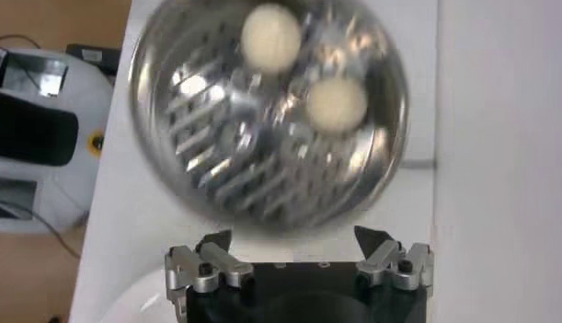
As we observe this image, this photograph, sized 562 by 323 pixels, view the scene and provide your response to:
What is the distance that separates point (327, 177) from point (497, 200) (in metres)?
0.269

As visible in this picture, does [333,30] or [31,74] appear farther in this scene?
[31,74]

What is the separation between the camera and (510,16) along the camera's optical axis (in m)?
0.468

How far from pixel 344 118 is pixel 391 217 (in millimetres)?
275

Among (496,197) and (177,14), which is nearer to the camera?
(177,14)

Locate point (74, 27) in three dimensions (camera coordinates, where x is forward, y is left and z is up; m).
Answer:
(1.196, 0.822, 0.532)

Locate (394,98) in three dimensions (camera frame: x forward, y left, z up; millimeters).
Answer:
(350, -131, 72)

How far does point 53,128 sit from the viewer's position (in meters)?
0.868

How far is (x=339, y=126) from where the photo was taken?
364 mm

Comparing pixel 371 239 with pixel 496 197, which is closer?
pixel 371 239

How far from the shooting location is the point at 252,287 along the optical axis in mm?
145

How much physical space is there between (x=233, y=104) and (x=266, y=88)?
47 millimetres

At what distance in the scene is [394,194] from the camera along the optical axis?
557mm

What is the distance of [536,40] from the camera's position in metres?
0.421

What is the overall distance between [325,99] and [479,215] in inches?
12.84

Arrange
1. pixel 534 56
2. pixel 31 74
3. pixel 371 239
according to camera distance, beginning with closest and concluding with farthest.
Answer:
pixel 371 239
pixel 534 56
pixel 31 74

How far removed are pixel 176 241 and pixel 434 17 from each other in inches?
26.15

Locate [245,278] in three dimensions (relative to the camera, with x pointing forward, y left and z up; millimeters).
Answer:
(148, 18, -57)

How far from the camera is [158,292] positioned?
44.3 centimetres

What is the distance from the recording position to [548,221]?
37.0cm

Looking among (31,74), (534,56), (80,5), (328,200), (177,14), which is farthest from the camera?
(80,5)

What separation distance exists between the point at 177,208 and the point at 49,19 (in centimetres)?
120.2

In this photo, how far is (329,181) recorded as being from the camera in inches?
15.25
